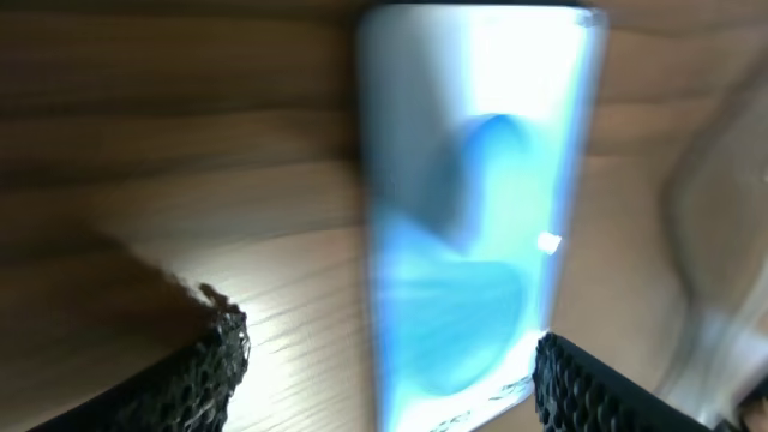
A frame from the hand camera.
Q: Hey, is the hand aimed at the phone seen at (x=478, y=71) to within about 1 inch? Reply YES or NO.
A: NO.
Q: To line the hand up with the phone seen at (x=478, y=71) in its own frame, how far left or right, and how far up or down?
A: Right by 25 millimeters; up by 61 millimeters.
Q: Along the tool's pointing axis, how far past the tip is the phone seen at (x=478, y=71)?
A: 40 millimeters.
